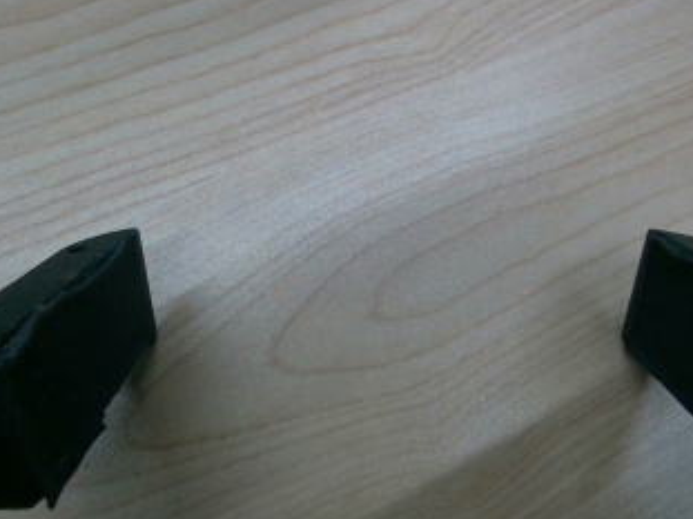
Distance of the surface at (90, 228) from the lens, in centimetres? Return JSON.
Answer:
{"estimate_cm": 9.8}
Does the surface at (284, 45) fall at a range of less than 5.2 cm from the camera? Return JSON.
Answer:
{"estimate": false}
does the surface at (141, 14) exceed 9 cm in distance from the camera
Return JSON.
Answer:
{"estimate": true}
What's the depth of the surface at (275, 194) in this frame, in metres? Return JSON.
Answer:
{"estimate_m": 0.101}
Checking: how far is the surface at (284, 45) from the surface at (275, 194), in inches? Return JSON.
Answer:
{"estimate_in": 1.7}
